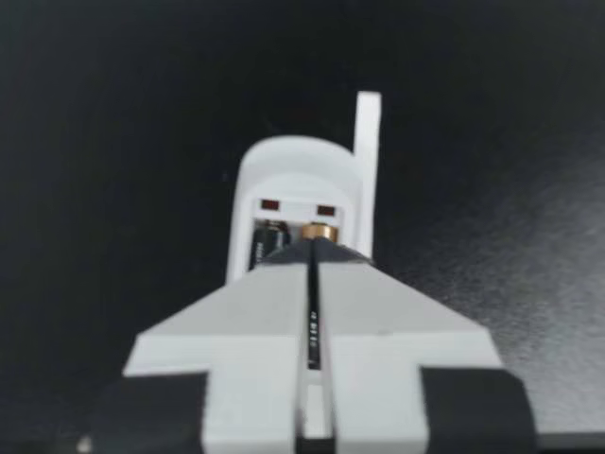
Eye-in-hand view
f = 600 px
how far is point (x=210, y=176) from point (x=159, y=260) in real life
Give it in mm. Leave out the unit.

41

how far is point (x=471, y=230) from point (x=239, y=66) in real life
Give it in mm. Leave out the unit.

122

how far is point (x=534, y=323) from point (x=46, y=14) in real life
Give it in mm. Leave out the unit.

247

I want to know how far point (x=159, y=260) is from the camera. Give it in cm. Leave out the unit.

24.5

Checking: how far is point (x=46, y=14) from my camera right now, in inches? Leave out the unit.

10.4

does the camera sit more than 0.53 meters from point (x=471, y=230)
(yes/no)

No.

